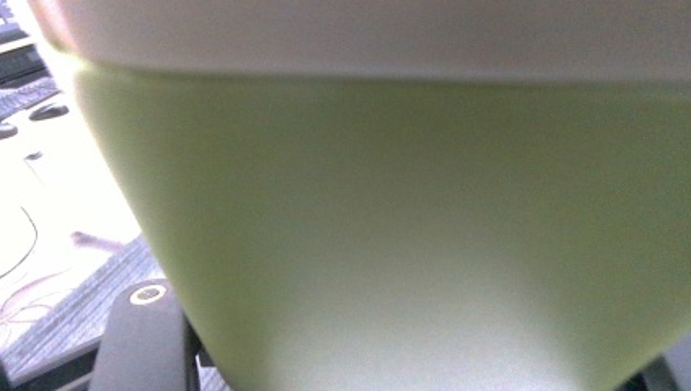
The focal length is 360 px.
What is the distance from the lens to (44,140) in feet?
3.179

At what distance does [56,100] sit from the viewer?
3.690ft

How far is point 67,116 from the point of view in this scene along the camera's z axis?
1046mm

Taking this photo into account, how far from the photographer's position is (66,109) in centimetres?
107.3
